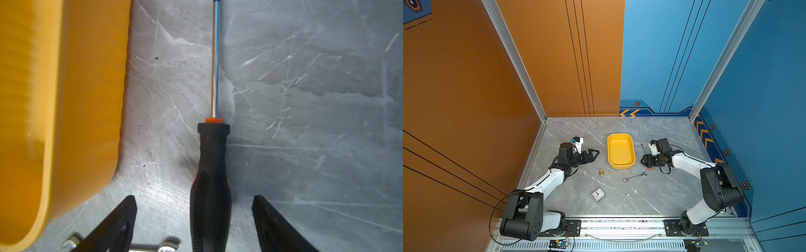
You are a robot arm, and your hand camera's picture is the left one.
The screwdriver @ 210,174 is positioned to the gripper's right.
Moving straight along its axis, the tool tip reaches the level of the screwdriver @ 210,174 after 1.1 cm.
